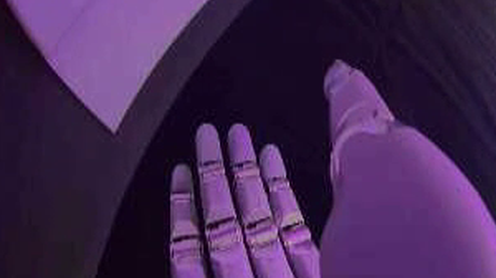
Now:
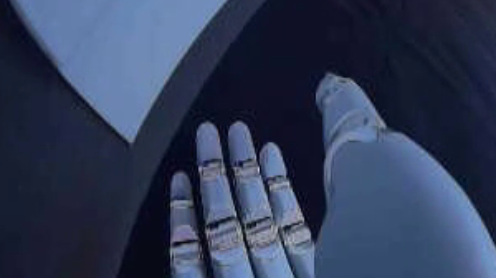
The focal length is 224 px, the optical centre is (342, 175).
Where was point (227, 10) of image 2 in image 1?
[214, 5]
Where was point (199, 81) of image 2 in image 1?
[185, 75]
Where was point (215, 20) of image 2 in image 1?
[202, 14]
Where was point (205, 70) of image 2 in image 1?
[192, 63]
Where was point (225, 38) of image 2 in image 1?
[213, 33]
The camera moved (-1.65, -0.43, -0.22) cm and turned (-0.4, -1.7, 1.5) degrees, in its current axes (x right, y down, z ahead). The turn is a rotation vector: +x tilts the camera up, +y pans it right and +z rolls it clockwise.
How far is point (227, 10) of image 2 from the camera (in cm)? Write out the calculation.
In image 1: (214, 5)
Lens distortion: too large to triangulate
Depth by eye ≈ 25.2 cm
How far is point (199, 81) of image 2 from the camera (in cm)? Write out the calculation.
In image 1: (185, 75)
Lens distortion: too large to triangulate
Depth by eye ≈ 27.2 cm
